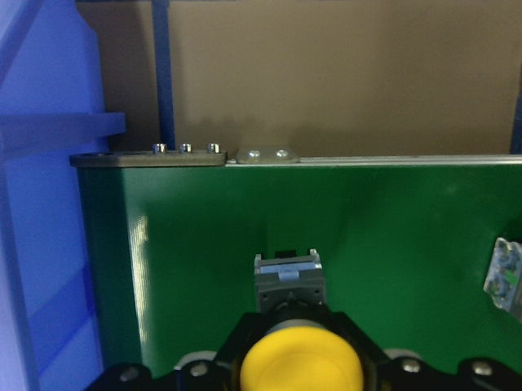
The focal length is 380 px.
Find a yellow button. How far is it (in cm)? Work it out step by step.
Location: (303, 358)
Endpoints: (245, 358), (358, 358)
Span in the image = 358 − 245 = 113 px
True span ≈ 3.4 cm
Depth = focal length × true span / span in the image = 380 × 3.4 / 113 = 11.4 cm
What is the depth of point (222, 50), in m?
0.250
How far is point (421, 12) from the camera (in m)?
0.246
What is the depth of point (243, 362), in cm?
11.6
